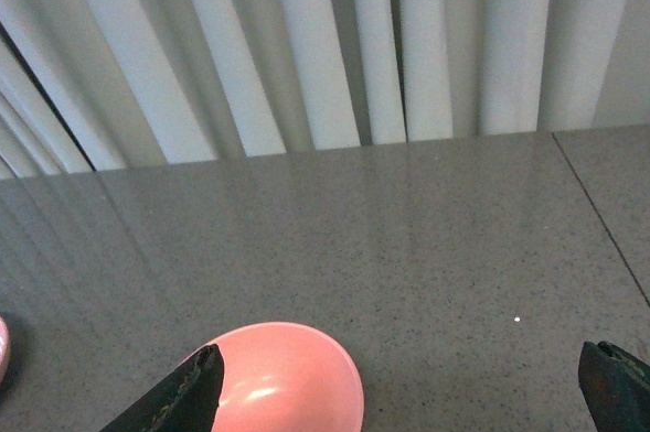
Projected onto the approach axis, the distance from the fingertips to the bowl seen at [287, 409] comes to 14.2 centimetres.
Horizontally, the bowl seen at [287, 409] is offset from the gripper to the left.
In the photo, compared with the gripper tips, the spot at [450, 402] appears lower.
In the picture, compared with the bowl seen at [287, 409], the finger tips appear higher.
